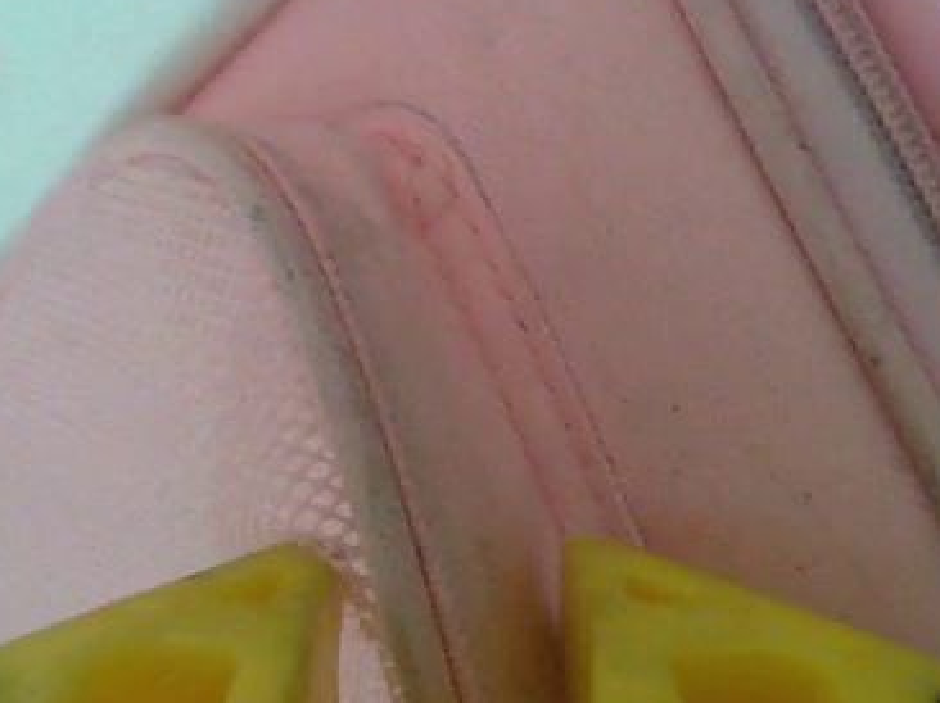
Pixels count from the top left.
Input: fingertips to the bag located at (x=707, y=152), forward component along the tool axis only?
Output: About 2.2 cm
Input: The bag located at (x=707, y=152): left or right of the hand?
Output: Right
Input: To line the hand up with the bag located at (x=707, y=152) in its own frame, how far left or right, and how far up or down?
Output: Right: 2.5 cm and up: 3.5 cm
